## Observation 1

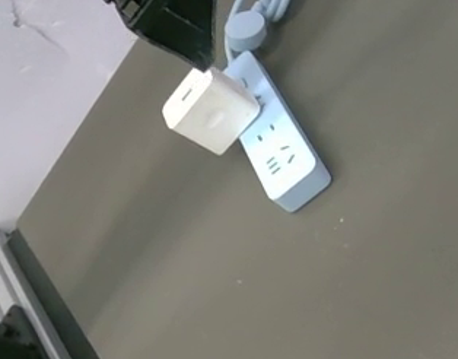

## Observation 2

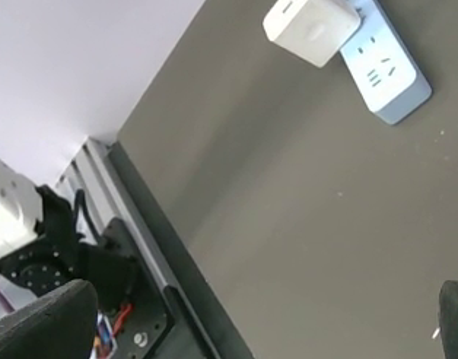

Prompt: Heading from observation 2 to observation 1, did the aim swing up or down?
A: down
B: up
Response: B: up

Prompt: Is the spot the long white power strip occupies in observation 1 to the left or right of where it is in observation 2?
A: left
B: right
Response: A: left

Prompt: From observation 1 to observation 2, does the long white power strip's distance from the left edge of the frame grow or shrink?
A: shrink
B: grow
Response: B: grow

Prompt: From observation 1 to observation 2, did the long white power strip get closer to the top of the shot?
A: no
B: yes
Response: B: yes

